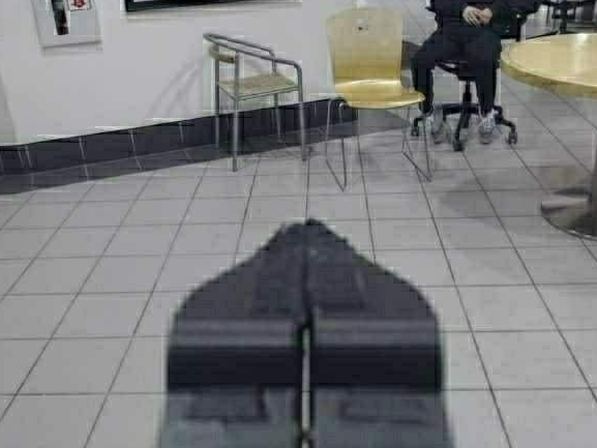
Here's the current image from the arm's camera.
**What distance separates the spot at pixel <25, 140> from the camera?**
3.26 m or so.

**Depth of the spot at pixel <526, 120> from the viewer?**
Roughly 3.66 m.

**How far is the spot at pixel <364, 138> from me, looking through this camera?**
That's 3.53 m.

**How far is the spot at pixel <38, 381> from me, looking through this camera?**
Somewhere near 1.95 m.

